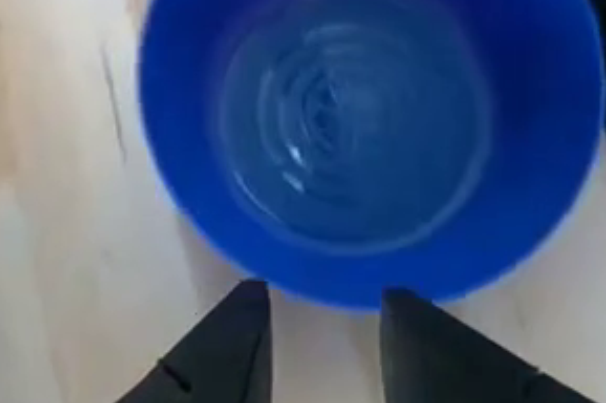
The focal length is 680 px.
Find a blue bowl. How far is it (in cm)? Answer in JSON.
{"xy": [374, 87], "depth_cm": 21.4}
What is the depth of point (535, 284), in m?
0.211
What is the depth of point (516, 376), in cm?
7.4
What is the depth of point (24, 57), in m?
0.213
